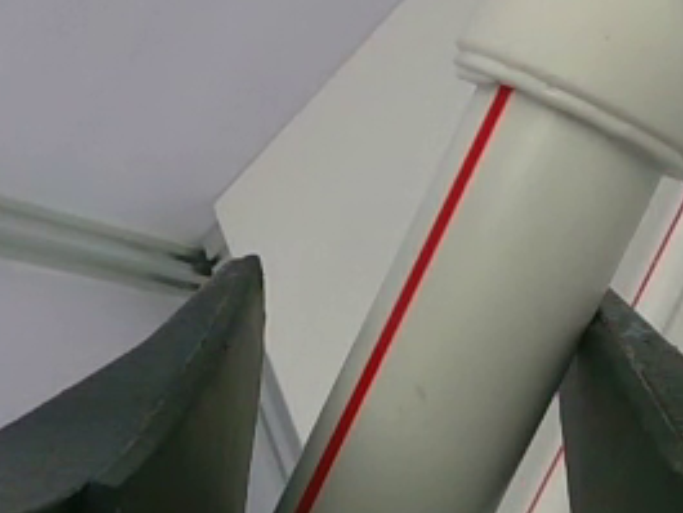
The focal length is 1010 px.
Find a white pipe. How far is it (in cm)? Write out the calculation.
Pixel: (521, 233)
Edge pixels: (327, 408), (501, 492)
Apparent size = sqrt((501 - 327)^2 + (492 - 408)^2) = 193 px
Physical size ≈ 2.3 cm
Depth = focal length * physical size / apparent size = 1010 * 2.3 / 193 = 12.0 cm
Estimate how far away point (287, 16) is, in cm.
66.3
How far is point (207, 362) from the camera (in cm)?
10.7
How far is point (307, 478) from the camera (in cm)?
11.7
